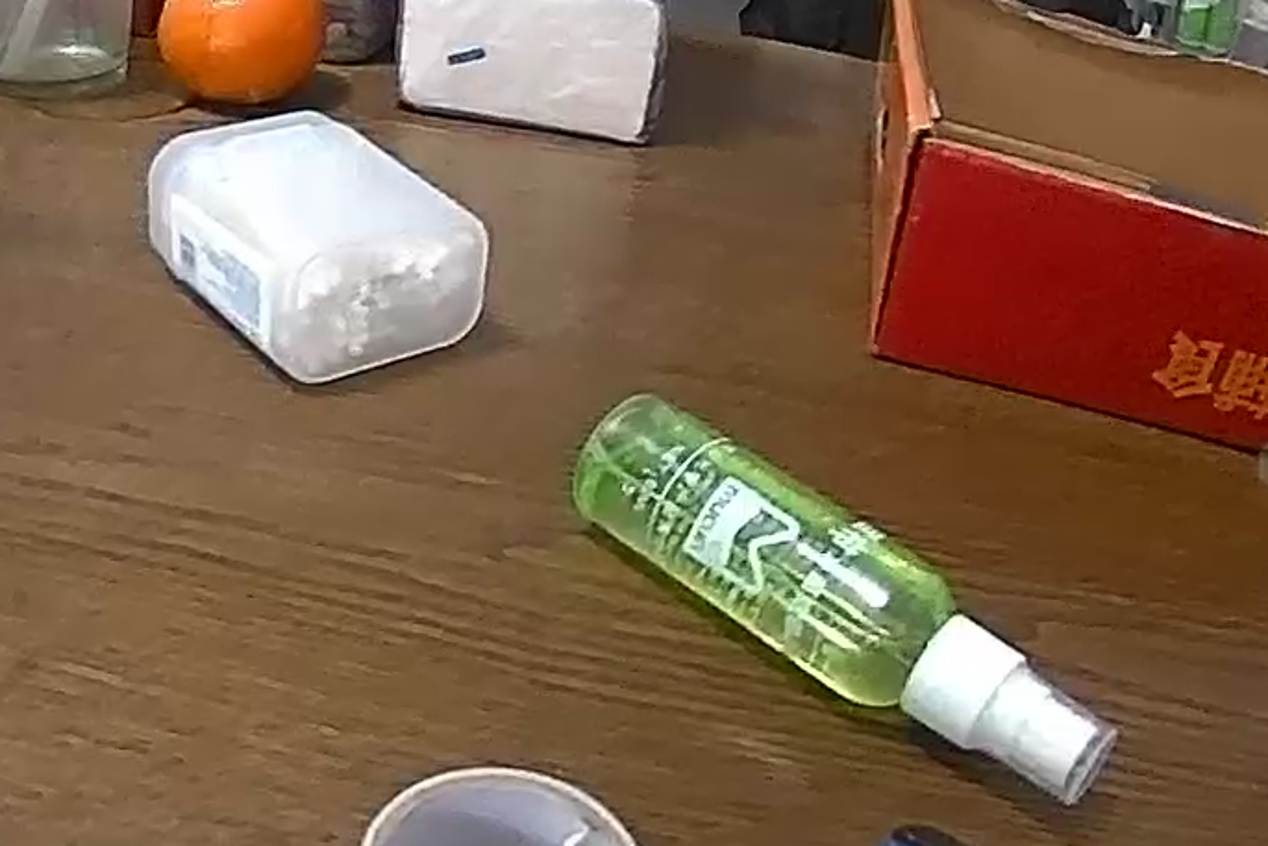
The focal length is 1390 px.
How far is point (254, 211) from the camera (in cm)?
36.2
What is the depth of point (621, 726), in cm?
27.1
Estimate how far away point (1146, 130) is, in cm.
53.5
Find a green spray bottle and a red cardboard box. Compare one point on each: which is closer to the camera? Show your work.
Green spray bottle: pixel (817, 582), depth ≈ 27.1 cm
Red cardboard box: pixel (1106, 223), depth ≈ 34.8 cm
Depths: 27.1 < 34.8
Closer to the camera: green spray bottle
